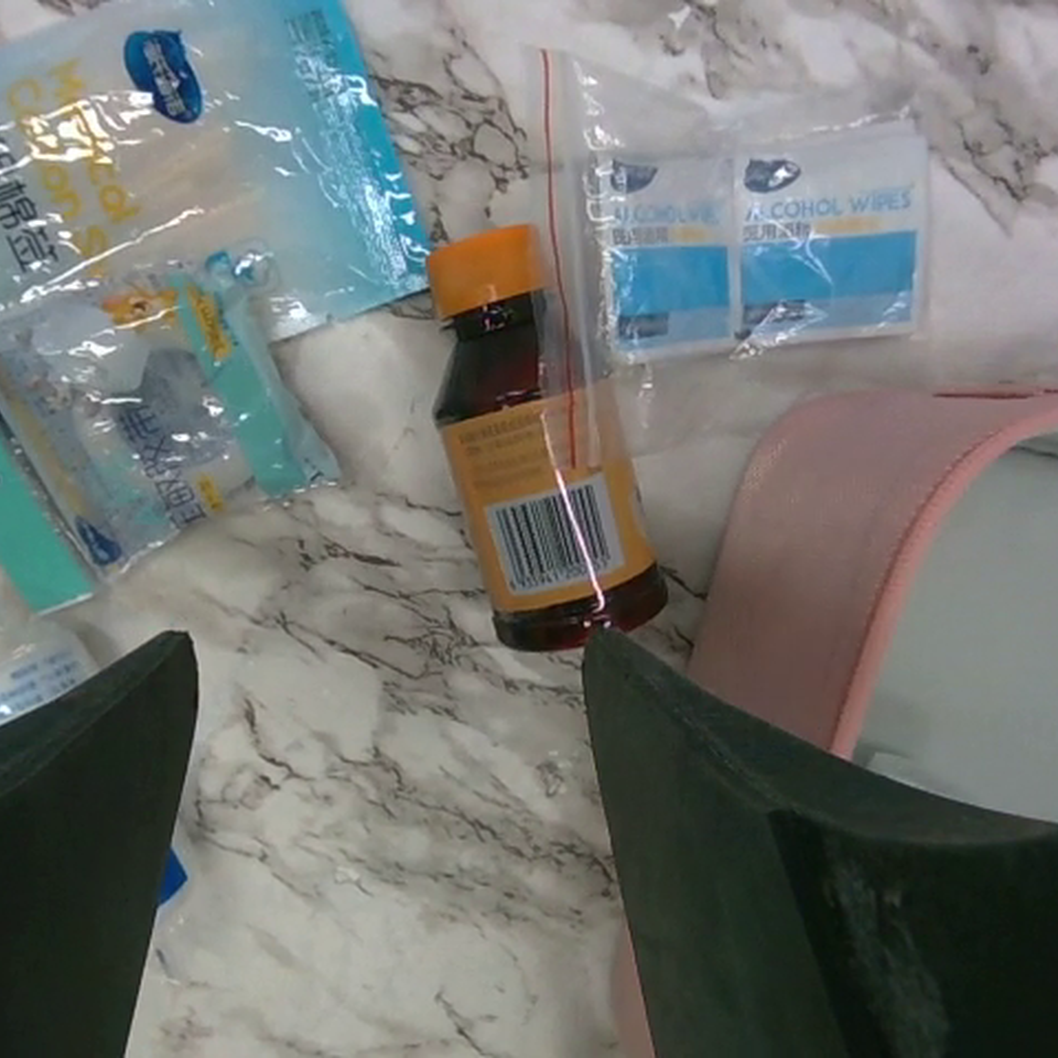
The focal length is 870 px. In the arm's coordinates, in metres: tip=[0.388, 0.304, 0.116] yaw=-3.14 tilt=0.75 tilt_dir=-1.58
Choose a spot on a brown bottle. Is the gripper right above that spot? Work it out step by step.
Brown bottle: pixel (560, 541)
Going straight down, the gripper lands at: (396, 562)
Gap right in the picture ~ 0.039 m
Gap up in the picture ~ 0.012 m
Picture right, in the arm's axes = (cos(yaw), sin(yaw)) = (cos(-3.14), sin(-3.14)) = (-1.000, -0.002)
Picture up, in the arm's axes = (-sin(yaw), cos(yaw)) = (0.002, -1.000)
Move = gap right * picture right + gap up * picture up = 0.039 * (-1.000, -0.002) + 0.012 * (0.002, -1.000) = (-0.039, -0.012) m
Goal = tip + move = (0.388, 0.304) + (-0.039, -0.012) = (0.349, 0.292) m
Length of the move = sqrt((-0.039)**2 + (-0.012)**2) = 0.041 m
Lined up (within 0.02 m)? 0.041 >= 0.02, so no
